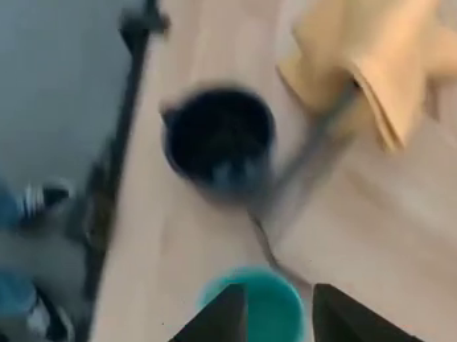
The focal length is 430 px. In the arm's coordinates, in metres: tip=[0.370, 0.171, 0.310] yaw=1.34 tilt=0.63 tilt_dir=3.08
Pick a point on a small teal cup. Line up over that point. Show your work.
Small teal cup: pixel (272, 299)
Spot straight below the gripper: (296, 326)
Offset right in the picture ≈ -0.018 m
Offset up in the picture ≈ 0.020 m
Picture right, in the arm's axes = (cos(yaw), sin(yaw)) = (cos(1.34), sin(1.34)) = (0.229, 0.973)
Picture up, in the arm's axes = (-sin(yaw), cos(yaw)) = (-0.973, 0.229)
Move = offset right × picture right + offset up × picture up = -0.018 × (0.229, 0.973) + 0.020 × (-0.973, 0.229) = (-0.024, -0.013) m
Target = tip + move = (0.370, 0.171) + (-0.024, -0.013) = (0.346, 0.158) m
Distance to move = √((-0.024)² + (-0.013)²) = 0.027 m
Lined up already (within 0.02 m)? 0.027 ≥ 0.02, so no
